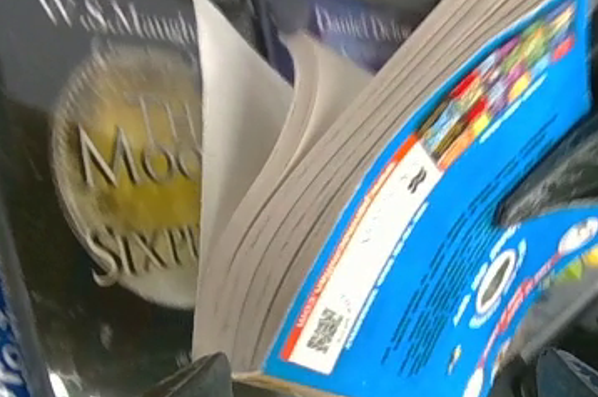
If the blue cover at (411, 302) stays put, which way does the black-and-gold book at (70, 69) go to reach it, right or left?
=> right
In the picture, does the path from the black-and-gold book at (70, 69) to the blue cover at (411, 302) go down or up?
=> down
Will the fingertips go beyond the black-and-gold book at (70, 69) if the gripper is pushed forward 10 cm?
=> no
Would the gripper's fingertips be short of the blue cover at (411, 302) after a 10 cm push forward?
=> no
